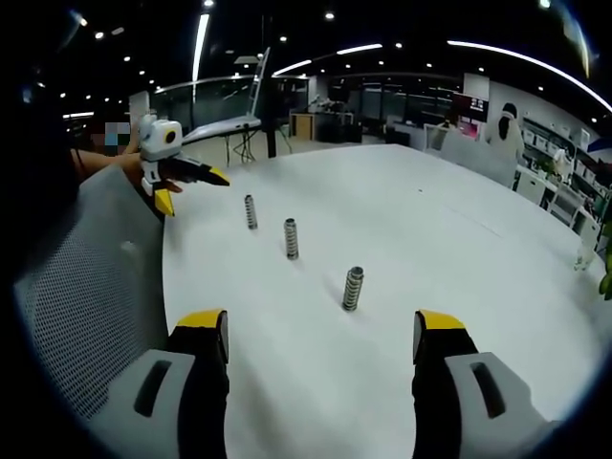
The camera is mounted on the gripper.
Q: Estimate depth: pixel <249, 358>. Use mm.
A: ~154 mm
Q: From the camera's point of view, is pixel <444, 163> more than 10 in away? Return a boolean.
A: True
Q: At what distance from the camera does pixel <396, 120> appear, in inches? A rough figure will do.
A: ~166 in
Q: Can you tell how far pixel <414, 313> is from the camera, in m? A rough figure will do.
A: ~0.19 m
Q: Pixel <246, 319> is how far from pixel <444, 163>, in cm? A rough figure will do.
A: ~105 cm
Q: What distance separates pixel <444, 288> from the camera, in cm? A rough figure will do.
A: ~22 cm
